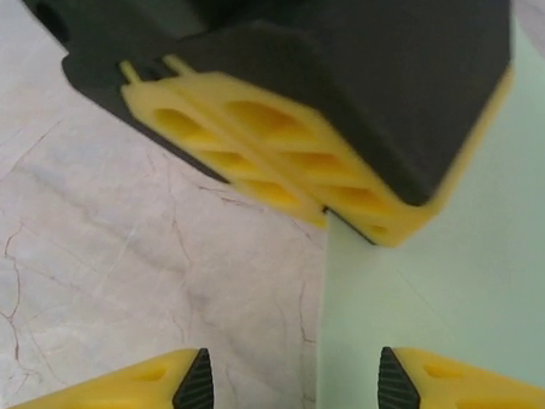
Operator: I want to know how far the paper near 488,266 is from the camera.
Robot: 141 millimeters
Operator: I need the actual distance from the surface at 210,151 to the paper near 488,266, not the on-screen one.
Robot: 99 millimeters
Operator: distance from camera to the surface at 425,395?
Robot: 70 millimeters
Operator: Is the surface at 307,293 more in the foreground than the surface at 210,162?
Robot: no
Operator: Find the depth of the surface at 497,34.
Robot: 73 millimeters
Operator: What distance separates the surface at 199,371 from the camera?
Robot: 85 millimeters
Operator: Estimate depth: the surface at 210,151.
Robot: 84 millimeters
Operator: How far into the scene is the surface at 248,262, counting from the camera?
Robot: 140 millimeters
